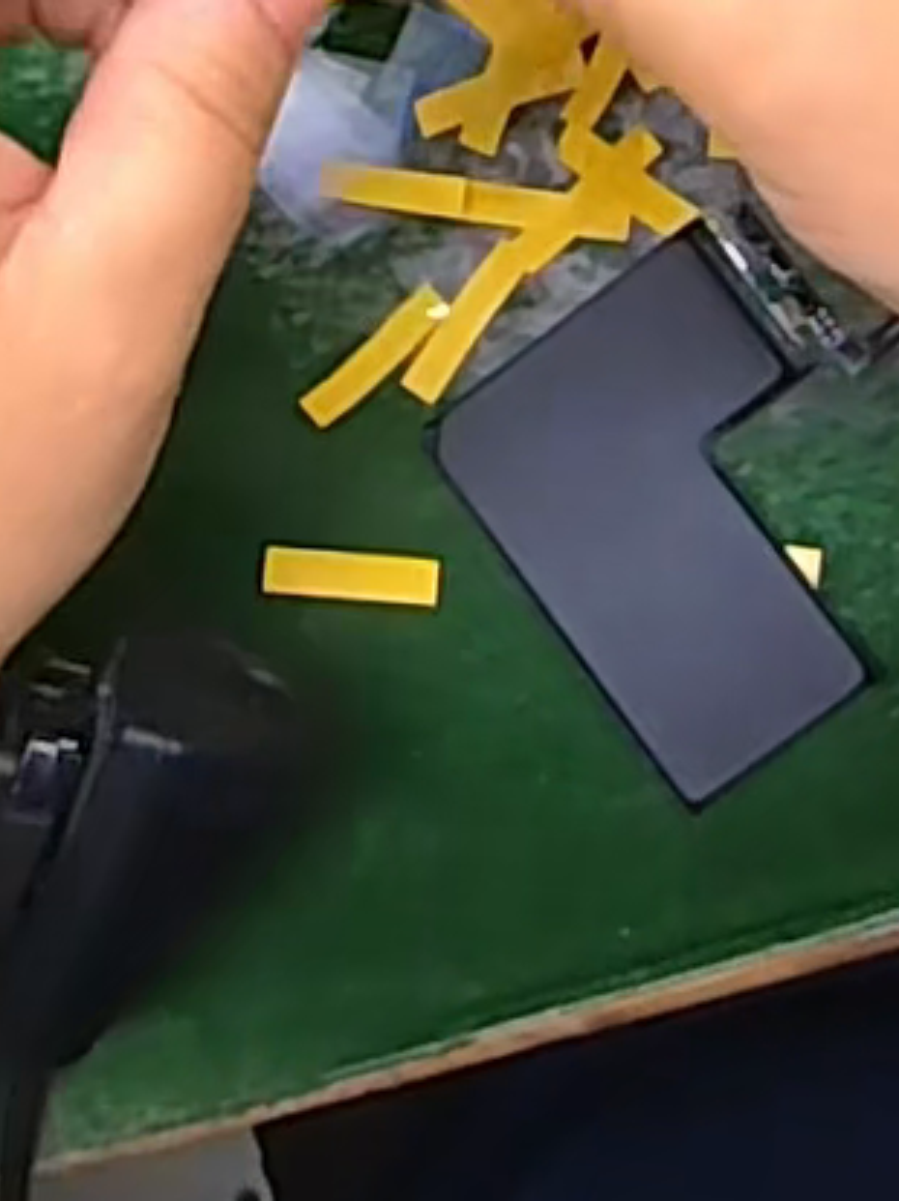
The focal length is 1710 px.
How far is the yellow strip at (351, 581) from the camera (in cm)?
28.4
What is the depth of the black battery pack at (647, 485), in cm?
27.6
